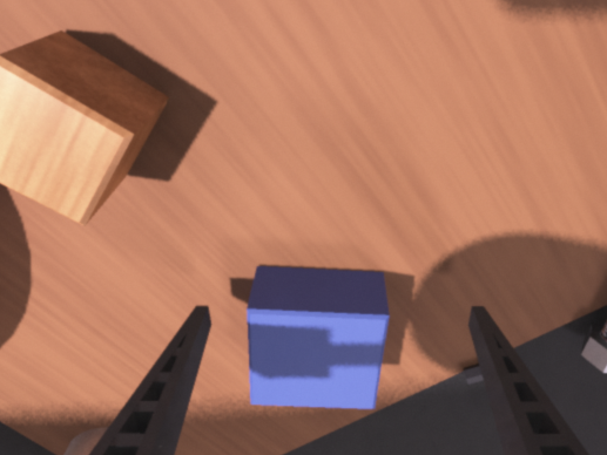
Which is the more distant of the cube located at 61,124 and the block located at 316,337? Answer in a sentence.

I think the block.

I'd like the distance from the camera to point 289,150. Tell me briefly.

About 0.144m.

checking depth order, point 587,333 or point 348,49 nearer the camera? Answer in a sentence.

Point 348,49 is the nearer one.

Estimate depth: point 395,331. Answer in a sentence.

Point 395,331 sits about 0.180m away.

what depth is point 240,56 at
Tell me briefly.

Roughly 0.131m from the viewpoint.

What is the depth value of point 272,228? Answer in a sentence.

Point 272,228 sits about 0.159m away.

